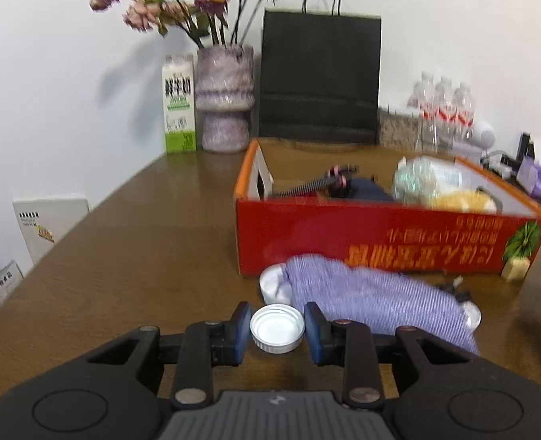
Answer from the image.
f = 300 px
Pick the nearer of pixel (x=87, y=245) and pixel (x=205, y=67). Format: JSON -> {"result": "pixel (x=87, y=245)"}
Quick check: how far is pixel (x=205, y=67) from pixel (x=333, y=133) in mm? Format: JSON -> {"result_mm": 313}
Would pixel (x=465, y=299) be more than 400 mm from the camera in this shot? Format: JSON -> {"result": false}
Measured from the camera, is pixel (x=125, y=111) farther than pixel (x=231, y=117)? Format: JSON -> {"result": true}
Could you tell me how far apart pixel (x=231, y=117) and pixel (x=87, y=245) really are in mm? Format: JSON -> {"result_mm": 432}
